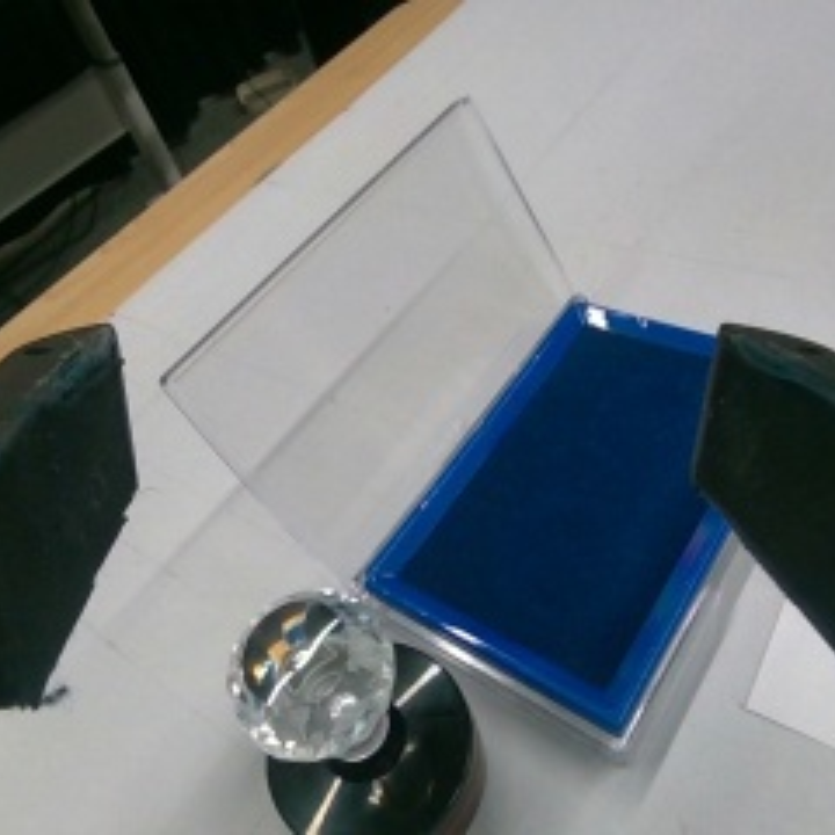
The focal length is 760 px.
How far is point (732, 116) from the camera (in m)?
0.355
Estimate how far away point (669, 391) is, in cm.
24.2
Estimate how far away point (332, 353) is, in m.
0.224
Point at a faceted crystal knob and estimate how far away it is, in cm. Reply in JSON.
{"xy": [314, 680], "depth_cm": 14.6}
